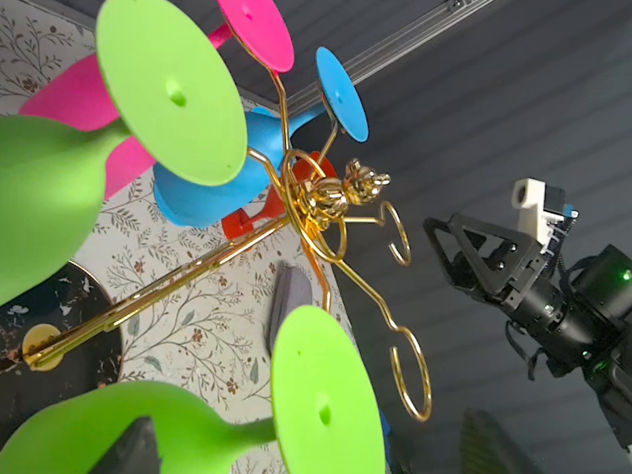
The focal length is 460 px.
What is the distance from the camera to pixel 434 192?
90.4 centimetres

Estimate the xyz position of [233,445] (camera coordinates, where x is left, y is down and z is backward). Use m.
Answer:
(0.035, 0.081, -0.206)

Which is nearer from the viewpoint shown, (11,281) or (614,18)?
(11,281)

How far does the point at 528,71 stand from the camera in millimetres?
821

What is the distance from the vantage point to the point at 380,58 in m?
0.94

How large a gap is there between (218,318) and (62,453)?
1.325ft

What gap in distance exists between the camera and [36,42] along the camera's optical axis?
0.49 meters

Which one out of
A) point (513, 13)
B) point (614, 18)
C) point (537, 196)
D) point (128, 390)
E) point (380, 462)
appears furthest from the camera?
point (513, 13)

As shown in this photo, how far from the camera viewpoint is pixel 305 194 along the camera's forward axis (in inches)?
10.49

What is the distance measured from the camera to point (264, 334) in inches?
26.61

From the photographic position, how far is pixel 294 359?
176 mm

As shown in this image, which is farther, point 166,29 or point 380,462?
point 380,462

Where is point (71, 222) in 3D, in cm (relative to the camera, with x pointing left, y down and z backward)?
(10.9, -0.7, -20.3)

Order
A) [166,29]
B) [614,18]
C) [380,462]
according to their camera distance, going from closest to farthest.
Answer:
[166,29]
[380,462]
[614,18]

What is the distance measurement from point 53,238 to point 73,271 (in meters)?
0.25

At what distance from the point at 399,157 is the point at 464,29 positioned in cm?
26.9

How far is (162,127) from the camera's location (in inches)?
6.14

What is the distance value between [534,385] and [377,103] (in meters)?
0.58

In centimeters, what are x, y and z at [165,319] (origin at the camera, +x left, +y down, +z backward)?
(17.1, 8.4, -53.2)

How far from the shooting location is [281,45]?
0.27 m

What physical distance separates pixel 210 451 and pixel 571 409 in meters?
0.78

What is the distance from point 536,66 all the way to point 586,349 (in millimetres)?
523

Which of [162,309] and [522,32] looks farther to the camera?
[522,32]
